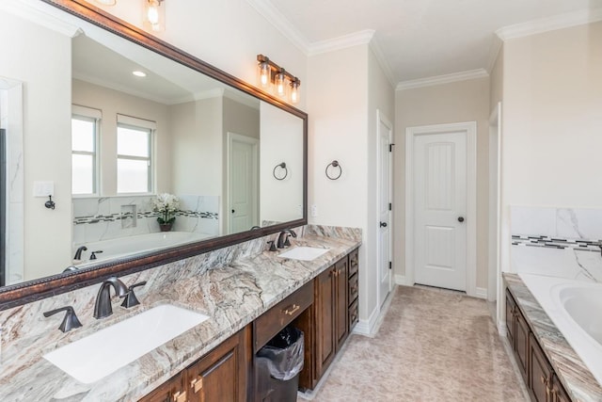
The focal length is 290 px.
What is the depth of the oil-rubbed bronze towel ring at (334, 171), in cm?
277.7
